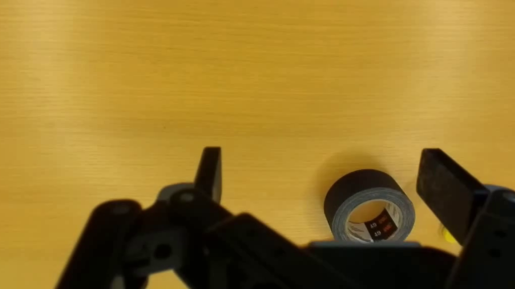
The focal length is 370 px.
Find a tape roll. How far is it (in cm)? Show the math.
Pixel: (367, 186)
Opposite edges: (323, 208), (411, 203)
Size in pixels = sqrt((411 - 323)^2 + (208 - 203)^2) = 88 px
Physical size ≈ 12.2 cm
Distance = focal length * physical size / size in pixels = 370 * 12.2 / 88 = 51.3 cm
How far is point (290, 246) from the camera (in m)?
0.088
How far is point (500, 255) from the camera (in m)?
0.084
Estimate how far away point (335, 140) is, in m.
0.525
